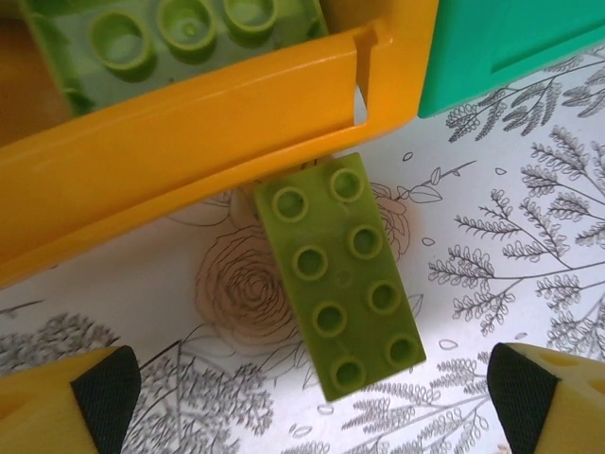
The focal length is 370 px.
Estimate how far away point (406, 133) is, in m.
0.125
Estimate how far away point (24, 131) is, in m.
0.102
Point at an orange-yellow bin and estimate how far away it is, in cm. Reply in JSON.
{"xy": [189, 161], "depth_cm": 7.9}
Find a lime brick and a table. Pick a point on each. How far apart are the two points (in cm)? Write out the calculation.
Lime brick: at (340, 274), depth: about 10.1 cm
Table: at (529, 236), depth: about 13.4 cm
Offset across the image: about 7.3 cm
Depth offset = 13.4 - 10.1 = 3.3 cm
Distance = sqrt(offset across the image^2 + depth offset^2) = sqrt(7.3^2 + 3.3^2) = 8.0 cm
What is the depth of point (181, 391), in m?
0.113
